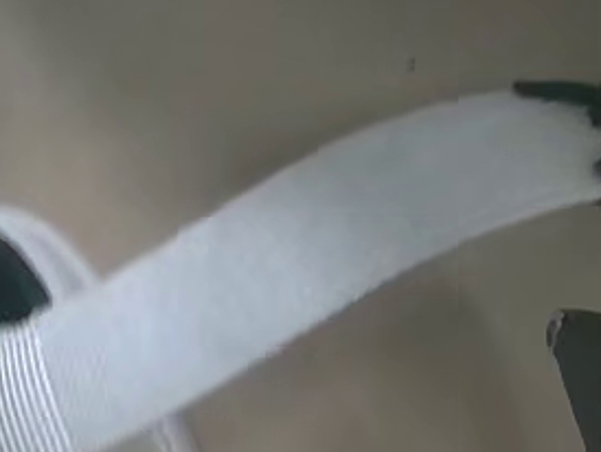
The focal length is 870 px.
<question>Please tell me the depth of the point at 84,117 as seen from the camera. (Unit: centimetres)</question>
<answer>The camera is separated from the point at 84,117 by 19.1 cm.</answer>
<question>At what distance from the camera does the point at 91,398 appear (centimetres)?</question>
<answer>Along the camera's viewing axis, the point at 91,398 is 13.5 cm out.</answer>
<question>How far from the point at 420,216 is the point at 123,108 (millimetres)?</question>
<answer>Measured point to point, the point at 123,108 and the point at 420,216 are 83 mm apart.</answer>
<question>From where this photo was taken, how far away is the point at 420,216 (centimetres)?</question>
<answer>The point at 420,216 appears at a camera distance of 12.5 cm.</answer>
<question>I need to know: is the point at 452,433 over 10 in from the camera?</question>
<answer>No</answer>
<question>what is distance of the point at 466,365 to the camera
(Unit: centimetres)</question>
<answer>The distance between the lens and the point at 466,365 is 13.2 cm.</answer>
